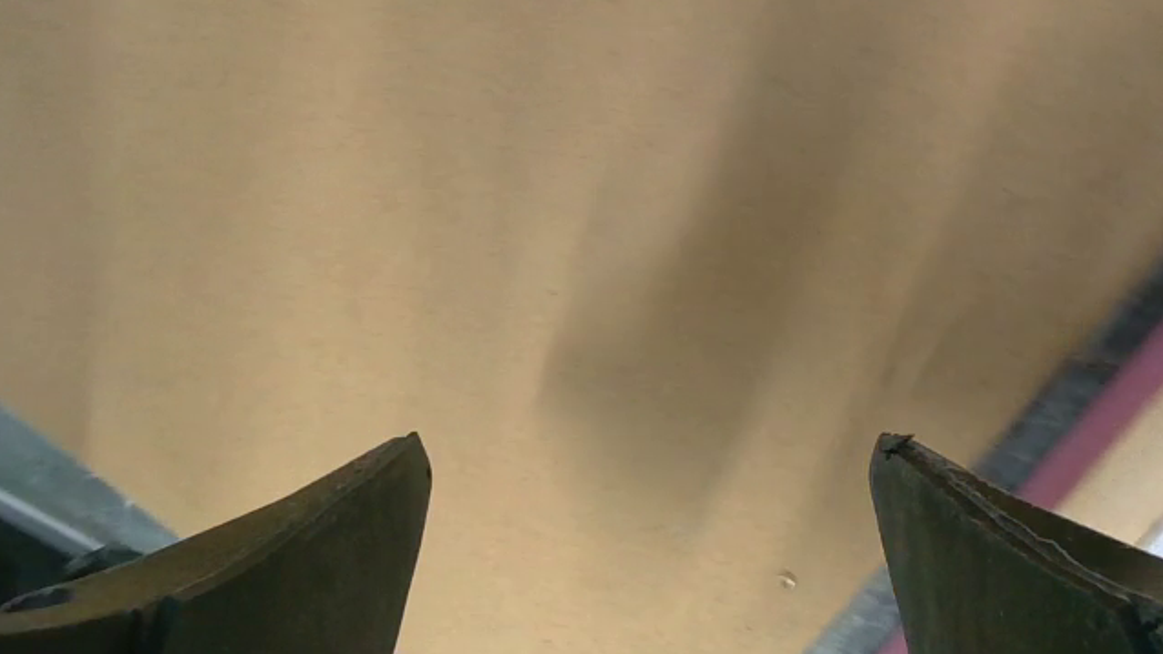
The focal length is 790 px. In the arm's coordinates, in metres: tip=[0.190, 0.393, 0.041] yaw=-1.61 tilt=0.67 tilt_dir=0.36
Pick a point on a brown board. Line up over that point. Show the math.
Brown board: pixel (640, 206)
Going straight down, the gripper lands at: (689, 402)
Offset right in the image ≈ -0.011 m
Offset up in the image ≈ 0.044 m
Image right, in the arm's axes = (cos(yaw), sin(yaw)) = (cos(-1.61), sin(-1.61)) = (-0.039, -0.999)
Image up, in the arm's axes = (-sin(yaw), cos(yaw)) = (0.999, -0.039)
Move = offset right × image right + offset up × image up = -0.011 × (-0.039, -0.999) + 0.044 × (0.999, -0.039) = (0.044, 0.009) m
Goal = tip + move = (0.190, 0.393) + (0.044, 0.009) = (0.234, 0.402) m
Length of the move = √(0.044² + 0.009²) = 0.045 m
Already lined up (within 0.02 m)? 0.045 ≥ 0.02, so no
